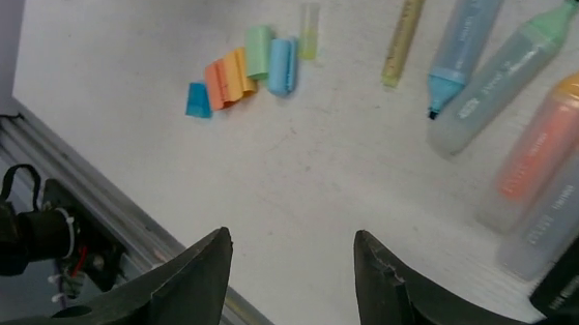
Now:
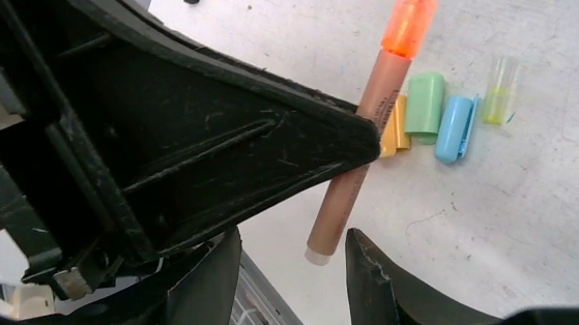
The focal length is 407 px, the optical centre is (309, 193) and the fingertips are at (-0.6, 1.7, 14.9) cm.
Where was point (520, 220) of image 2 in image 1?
[337, 130]
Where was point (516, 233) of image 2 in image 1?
[335, 141]
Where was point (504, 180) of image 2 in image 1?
[323, 101]
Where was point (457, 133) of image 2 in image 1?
[282, 69]
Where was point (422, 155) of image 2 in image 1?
[266, 94]
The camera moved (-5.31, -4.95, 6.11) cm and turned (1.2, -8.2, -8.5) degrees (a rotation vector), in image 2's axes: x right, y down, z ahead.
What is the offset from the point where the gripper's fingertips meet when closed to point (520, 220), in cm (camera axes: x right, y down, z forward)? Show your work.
In image 1: (337, 130)
Lens distortion: small
Without the rotation = (337, 130) rotated by (-1.2, 8.2, 8.5) degrees = (405, 147)
Parallax in x = 405 - 520 = -115 px
Pixels from centre = 405 - 309 = 96 px
Depth = (focal length * move right - pixels from centre * move ahead) / parallax = (407 * (-5.31) - 96 * 6.11) / (-115) = (-2161.17 - 586.56) / (-115) = -2747.73 / (-115) = 23.9 cm
Right of the camera = (x - centre x) * depth / focal length = (520 - 309) * 23.9 / 407 = 12.4 cm
Down from the camera = (y - centre y) * depth / focal length = (220 - 193) * 23.9 / 407 = 1.6 cm
Offset = (right, down, depth) - fingertips = (12.4, 1.6, 23.9) - (-0.6, 1.7, 14.9) = (13.0, -0.1, 9.0) cm
Would closing now pinch that exact spot? no
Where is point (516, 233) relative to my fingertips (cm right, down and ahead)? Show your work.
In image 1: (335, 141)
Lens distortion: small
Without the rotation = (335, 141) rotated by (-1.2, 8.2, 8.5) degrees = (401, 157)
Parallax in x = 401 - 516 = -115 px
Pixels from centre = 401 - 309 = 92 px
Depth = (focal length * move right - pixels from centre * move ahead) / parallax = (407 * (-5.31) - 92 * 6.11) / (-115) = (-2161.17 - 562.12) / (-115) = -2723.29 / (-115) = 23.7 cm
Right of the camera: about 12.2 cm
Down from the camera: about 2.4 cm
Offset = (right, down, depth) - fingertips = (12.2, 2.4, 23.7) - (-0.6, 1.7, 14.9) = (12.8, 0.7, 8.8) cm
Would closing now pinch that exact spot? no
